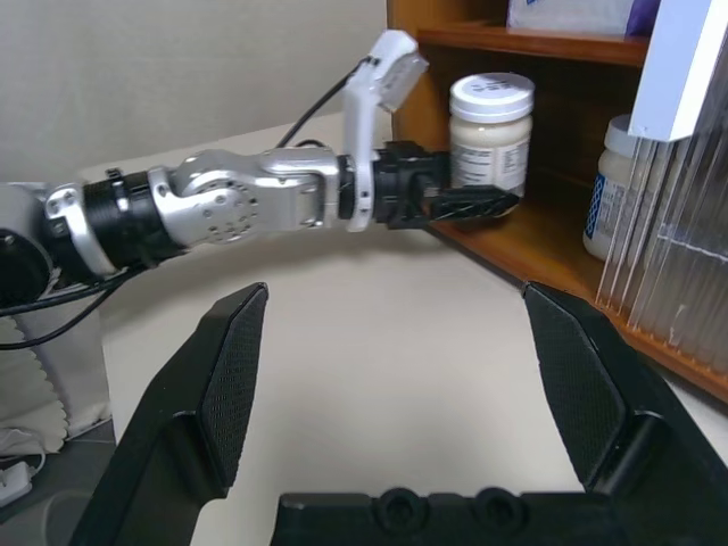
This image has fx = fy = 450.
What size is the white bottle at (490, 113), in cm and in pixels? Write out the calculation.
True span: about 7.8 cm
Endpoints: (486, 185), (493, 73)
Span in pixels = sqrt((493 - 486)^2 + (185 - 73)^2) = 112 px
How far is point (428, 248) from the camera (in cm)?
36.4
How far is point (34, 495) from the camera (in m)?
0.947
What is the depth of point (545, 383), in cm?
9.5
